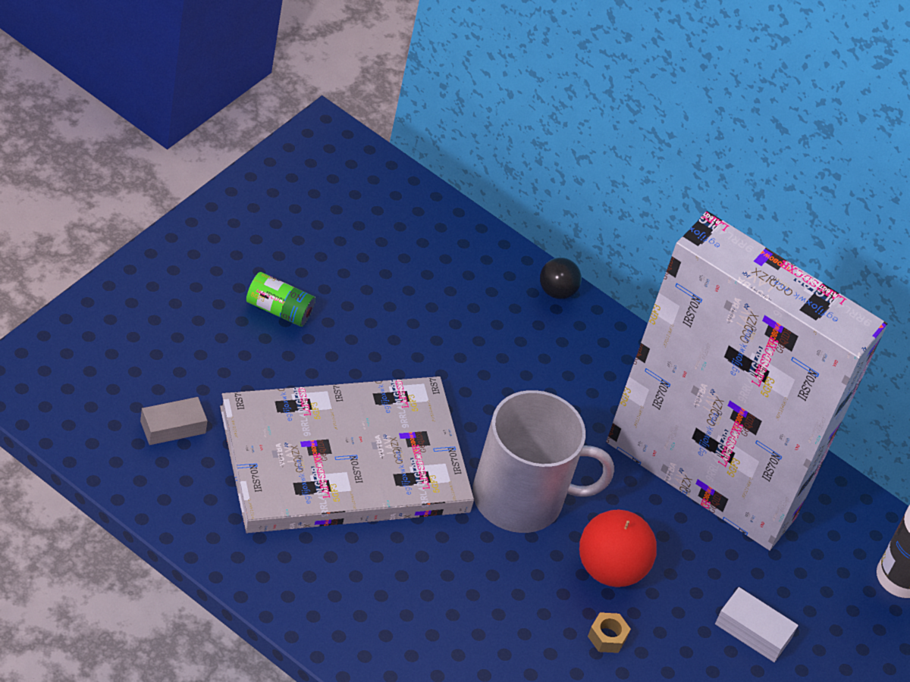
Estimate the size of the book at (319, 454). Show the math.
True span: about 21.9 cm
Edge pixels: (232, 463), (457, 442)
Span in pixels = sqrt((457 - 232)^2 + (463 - 442)^2) = 226 px
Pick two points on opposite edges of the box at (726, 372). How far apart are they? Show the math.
True span: about 20.0 cm
Edge pixels: (647, 323), (832, 439)
Span in pixels = sqrt((832 - 647)^2 + (439 - 323)^2) = 218 px
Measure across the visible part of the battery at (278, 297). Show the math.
True span: about 6.6 cm
Edge pixels: (250, 285), (310, 312)
Span in pixels = sqrt((310 - 250)^2 + (312 - 285)^2) = 66 px
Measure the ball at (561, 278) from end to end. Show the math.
True span: about 4.2 cm
Edge pixels: (540, 278), (581, 278)
Span in pixels = 581 - 540 = 41 px
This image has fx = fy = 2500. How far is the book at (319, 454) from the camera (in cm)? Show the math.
Depth = focal length * true span / span in pixels = 2500 * 21.9 / 226 = 242.3 cm
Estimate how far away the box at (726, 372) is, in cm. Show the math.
Depth = focal length * true span / span in pixels = 2500 * 20.0 / 218 = 229.4 cm
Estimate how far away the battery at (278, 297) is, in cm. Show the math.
Depth = focal length * true span / span in pixels = 2500 * 6.6 / 66 = 250.0 cm
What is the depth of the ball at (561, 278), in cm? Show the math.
Depth = focal length * true span / span in pixels = 2500 * 4.2 / 41 = 256.1 cm
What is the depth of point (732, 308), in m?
2.235
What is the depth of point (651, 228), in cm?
275.6
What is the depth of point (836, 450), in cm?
276.8
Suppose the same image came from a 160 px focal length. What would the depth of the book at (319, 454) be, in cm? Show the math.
Depth = focal length * true span / span in pixels = 160 * 21.9 / 226 = 15.5 cm
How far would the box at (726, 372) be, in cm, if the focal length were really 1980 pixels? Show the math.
Depth = focal length * true span / span in pixels = 1980 * 20.0 / 218 = 181.7 cm
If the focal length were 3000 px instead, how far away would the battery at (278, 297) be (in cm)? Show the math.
Depth = focal length * true span / span in pixels = 3000 * 6.6 / 66 = 300.0 cm
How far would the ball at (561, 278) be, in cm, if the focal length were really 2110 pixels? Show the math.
Depth = focal length * true span / span in pixels = 2110 * 4.2 / 41 = 216.1 cm
